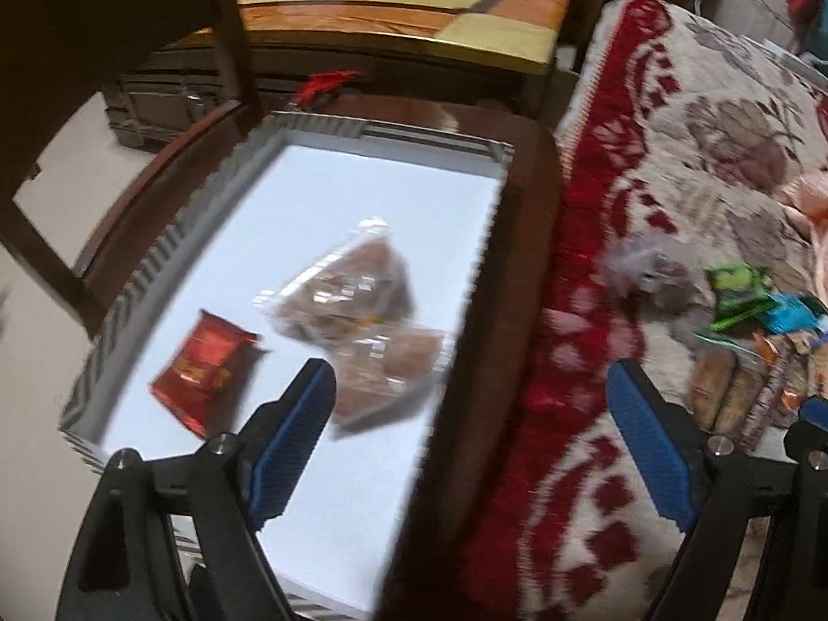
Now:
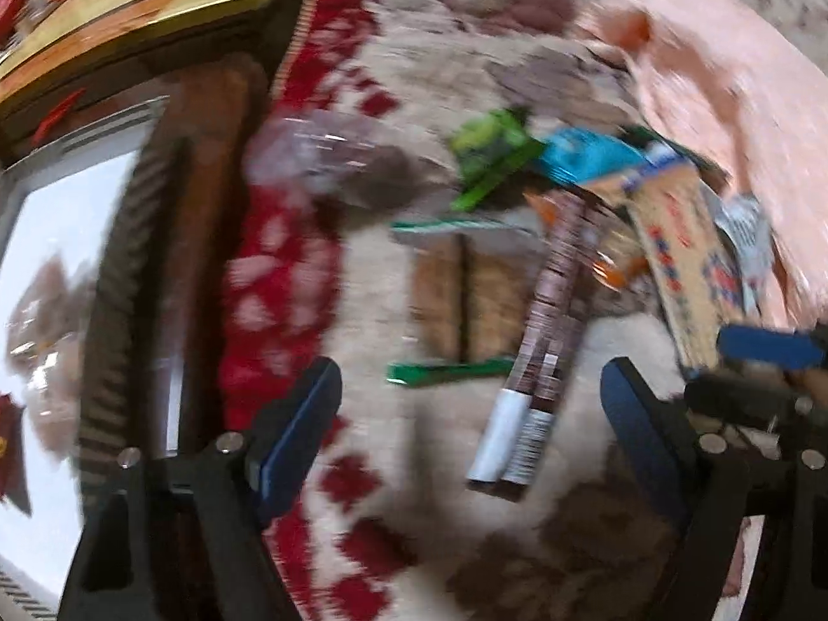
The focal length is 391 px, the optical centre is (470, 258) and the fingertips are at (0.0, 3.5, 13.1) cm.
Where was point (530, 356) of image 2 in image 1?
[746, 436]
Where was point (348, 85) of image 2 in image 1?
[635, 195]
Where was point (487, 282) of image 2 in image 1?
[739, 385]
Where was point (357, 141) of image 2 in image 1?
[681, 264]
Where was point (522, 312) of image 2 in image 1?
[747, 409]
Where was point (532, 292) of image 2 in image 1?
[756, 398]
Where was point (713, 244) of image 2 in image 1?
out of view
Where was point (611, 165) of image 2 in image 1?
[800, 324]
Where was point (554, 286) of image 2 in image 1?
[768, 397]
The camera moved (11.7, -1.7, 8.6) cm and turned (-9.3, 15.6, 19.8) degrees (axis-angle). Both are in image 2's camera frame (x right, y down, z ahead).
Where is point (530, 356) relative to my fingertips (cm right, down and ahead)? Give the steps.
Same point in image 1: (746, 436)
Lens distortion: too large to triangulate
Depth ≈ 15.4 cm
Right of the camera = (x − centre x) × depth / focal length = (530 − 470) × 15.4 / 391 = 2.4 cm
Down from the camera = (y − centre y) × depth / focal length = (356 − 258) × 15.4 / 391 = 3.9 cm
Offset = (right, down, depth) − fingertips = (2.4, 3.9, 15.4) − (0.0, 3.5, 13.1) = (2.4, 0.4, 2.3) cm
Between the fingers? no
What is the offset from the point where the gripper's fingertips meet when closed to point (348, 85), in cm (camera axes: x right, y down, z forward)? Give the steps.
Same point in image 1: (635, 195)
Lens distortion: too large to triangulate
Depth ≈ 26.9 cm
Right of the camera ≈ -9.4 cm
Down from the camera ≈ -13.2 cm
Offset = (right, down, depth) − fingertips = (-9.4, -13.2, 26.9) − (0.0, 3.5, 13.1) = (-9.4, -16.7, 13.8) cm
Between the fingers? no
